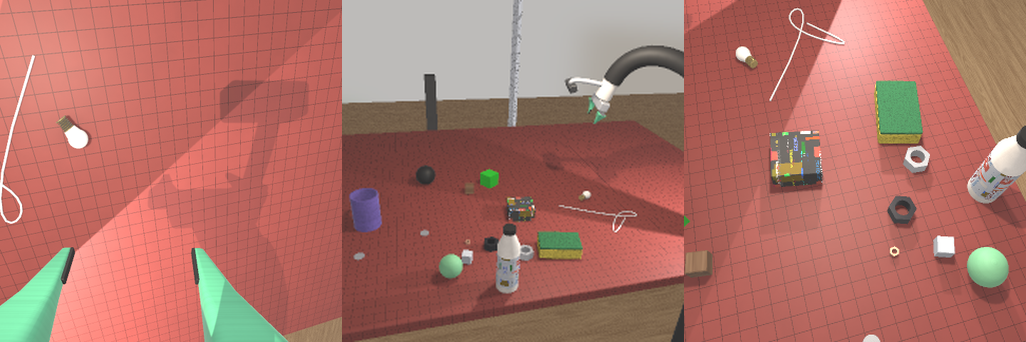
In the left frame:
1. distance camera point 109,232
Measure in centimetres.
42.0cm.
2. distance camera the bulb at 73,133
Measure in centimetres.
32.3cm.
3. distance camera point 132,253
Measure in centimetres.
44.9cm.
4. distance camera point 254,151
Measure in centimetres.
44.1cm.
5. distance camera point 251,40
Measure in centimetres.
36.9cm.
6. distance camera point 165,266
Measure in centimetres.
48.1cm.
